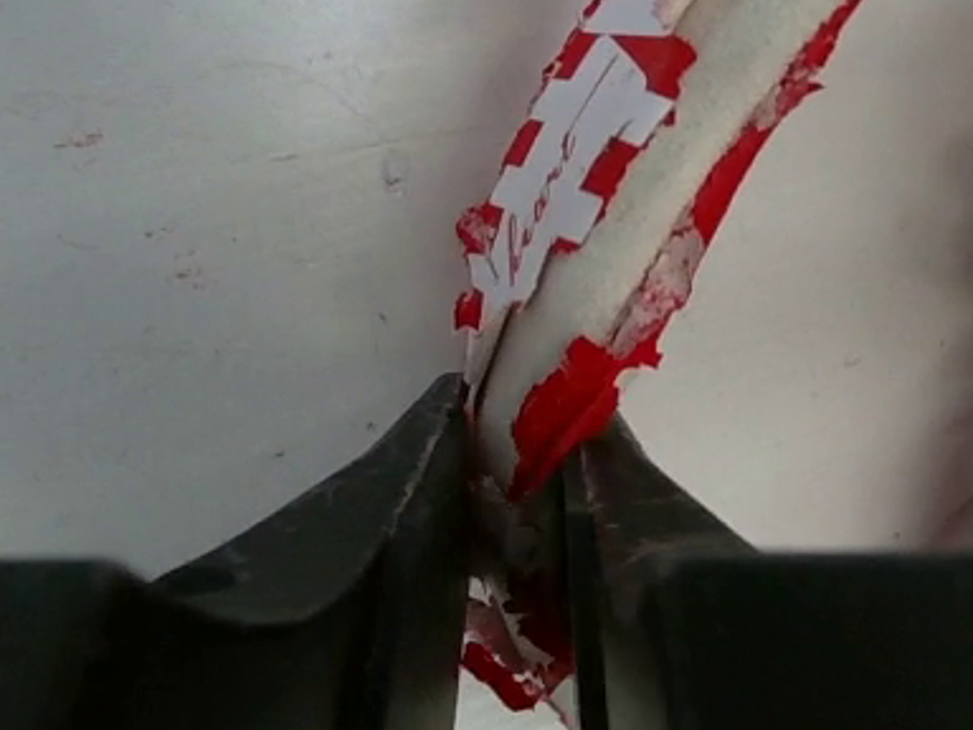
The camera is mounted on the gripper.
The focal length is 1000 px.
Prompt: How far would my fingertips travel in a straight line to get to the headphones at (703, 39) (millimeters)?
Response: 66

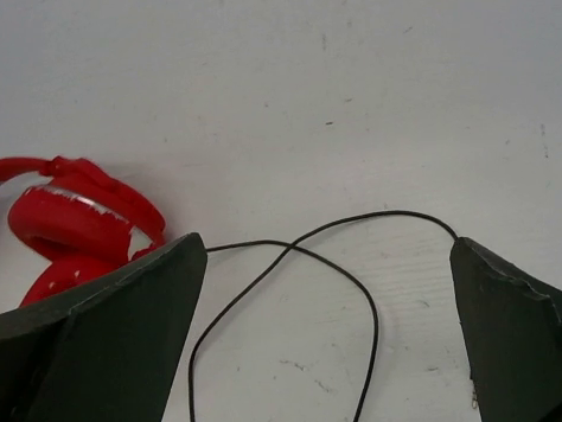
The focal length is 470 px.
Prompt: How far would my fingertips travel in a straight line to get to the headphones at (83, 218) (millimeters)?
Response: 177

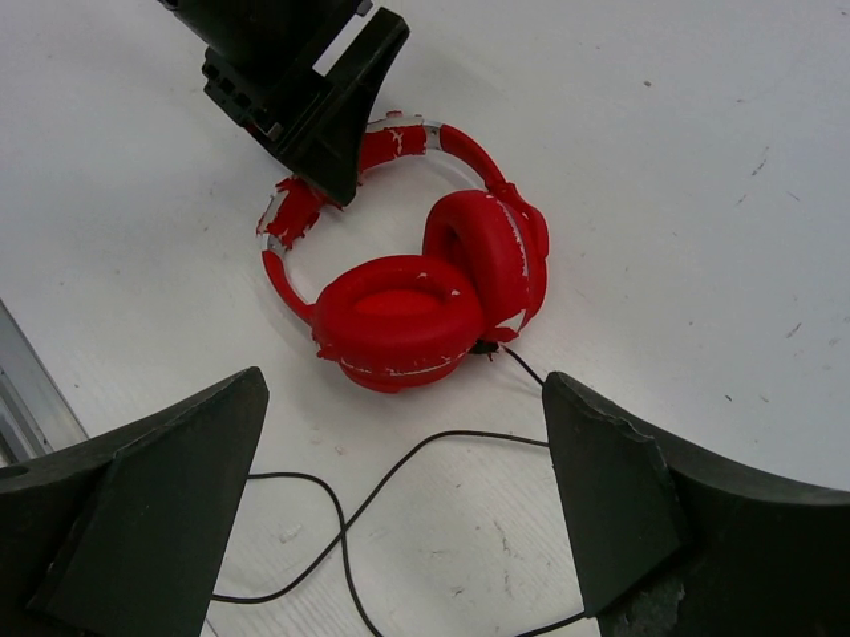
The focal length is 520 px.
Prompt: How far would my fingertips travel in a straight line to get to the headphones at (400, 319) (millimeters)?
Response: 117

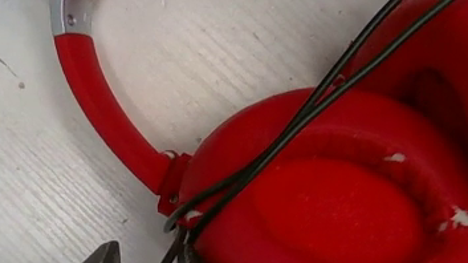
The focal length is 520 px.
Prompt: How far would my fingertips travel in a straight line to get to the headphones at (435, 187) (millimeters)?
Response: 82

